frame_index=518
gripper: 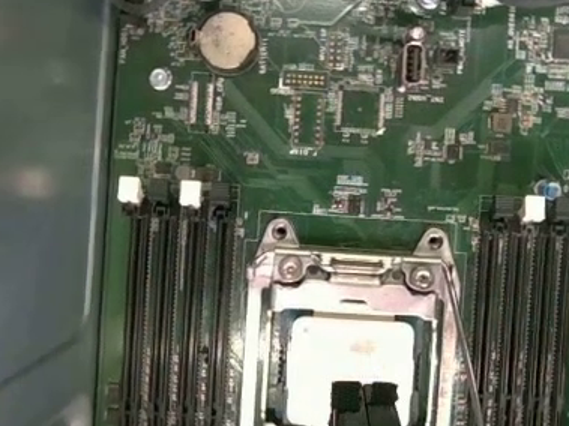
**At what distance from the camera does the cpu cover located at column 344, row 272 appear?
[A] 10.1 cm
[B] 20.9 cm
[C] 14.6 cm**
B

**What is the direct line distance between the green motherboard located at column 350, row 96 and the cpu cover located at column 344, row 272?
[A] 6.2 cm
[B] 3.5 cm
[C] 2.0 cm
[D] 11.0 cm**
A

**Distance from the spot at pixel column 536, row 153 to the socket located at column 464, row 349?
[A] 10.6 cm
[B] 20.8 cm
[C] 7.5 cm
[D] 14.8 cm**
C

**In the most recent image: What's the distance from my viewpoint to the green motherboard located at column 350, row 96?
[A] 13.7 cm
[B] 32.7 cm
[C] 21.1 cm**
C

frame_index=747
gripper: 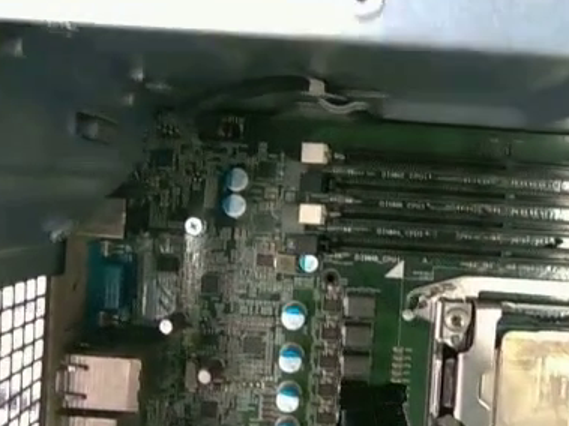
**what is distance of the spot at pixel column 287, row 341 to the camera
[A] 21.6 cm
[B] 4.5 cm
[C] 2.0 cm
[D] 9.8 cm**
A

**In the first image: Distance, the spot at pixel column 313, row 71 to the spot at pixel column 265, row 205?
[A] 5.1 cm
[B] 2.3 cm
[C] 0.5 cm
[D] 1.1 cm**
A

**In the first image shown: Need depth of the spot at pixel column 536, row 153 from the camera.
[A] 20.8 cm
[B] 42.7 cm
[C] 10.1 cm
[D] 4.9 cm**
A

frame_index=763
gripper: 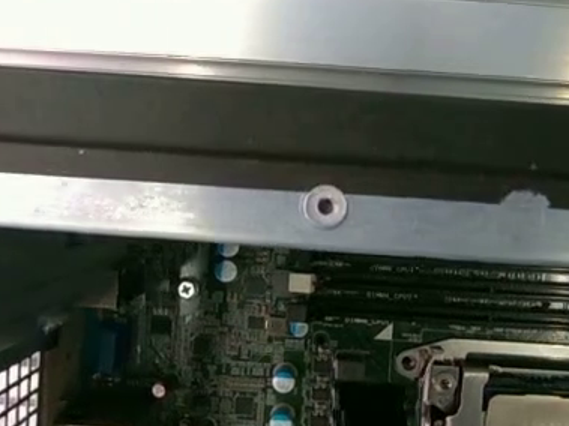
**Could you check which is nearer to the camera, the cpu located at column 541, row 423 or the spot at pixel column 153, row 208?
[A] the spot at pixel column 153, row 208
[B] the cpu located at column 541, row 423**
A

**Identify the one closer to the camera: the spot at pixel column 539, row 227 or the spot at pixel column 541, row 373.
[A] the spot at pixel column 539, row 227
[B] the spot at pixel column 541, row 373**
A

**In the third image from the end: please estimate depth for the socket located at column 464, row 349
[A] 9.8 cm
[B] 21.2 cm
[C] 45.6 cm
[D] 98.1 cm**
B

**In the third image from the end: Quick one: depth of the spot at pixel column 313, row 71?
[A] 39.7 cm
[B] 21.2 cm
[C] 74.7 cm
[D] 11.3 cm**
B

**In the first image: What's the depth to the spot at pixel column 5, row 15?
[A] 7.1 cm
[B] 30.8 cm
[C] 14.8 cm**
C

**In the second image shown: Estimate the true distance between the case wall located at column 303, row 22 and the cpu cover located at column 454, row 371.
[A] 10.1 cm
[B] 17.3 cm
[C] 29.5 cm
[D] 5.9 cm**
B

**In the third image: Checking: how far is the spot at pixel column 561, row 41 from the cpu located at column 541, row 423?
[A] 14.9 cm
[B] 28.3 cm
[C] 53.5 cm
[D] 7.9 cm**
A

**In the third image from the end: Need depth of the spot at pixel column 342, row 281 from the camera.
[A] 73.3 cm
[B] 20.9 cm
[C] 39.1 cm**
B

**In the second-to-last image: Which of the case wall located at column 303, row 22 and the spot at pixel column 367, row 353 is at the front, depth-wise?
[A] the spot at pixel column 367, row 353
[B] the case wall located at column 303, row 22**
B

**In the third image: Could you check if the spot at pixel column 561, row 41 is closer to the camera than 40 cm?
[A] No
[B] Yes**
B

